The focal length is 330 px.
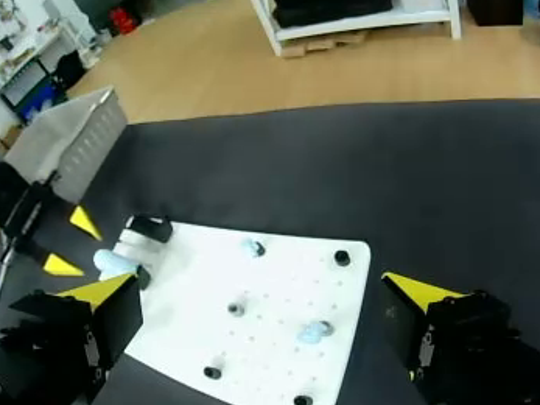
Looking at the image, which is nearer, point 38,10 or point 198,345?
point 198,345

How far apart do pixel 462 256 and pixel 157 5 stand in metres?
4.700

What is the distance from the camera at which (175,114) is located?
6.800ft

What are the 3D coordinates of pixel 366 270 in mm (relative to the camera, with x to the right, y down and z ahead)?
(78, 57, 259)

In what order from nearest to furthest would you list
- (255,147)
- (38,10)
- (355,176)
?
(355,176) → (255,147) → (38,10)

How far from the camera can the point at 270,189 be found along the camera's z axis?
357 mm

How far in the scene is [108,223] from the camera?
0.432 m

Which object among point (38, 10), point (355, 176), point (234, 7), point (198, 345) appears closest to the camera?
point (198, 345)

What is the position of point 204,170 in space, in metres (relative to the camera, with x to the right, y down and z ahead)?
(-0.084, -0.040, 0.417)

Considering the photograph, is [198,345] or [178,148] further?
[178,148]

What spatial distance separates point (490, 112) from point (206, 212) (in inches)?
13.52

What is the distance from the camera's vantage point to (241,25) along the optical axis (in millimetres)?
2548

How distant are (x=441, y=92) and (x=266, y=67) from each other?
1.106 m

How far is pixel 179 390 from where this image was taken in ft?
0.848

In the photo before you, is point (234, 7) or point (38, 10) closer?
point (234, 7)

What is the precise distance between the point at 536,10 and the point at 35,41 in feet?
18.945

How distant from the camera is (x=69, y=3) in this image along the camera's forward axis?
3813 millimetres

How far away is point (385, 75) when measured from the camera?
1.534 meters

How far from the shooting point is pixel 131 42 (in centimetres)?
365.5

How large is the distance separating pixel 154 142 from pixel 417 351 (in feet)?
1.654

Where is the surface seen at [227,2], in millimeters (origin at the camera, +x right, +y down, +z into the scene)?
(-476, -2195, 3142)

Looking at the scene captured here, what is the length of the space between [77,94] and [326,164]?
405.7cm

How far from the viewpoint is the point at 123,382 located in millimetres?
279
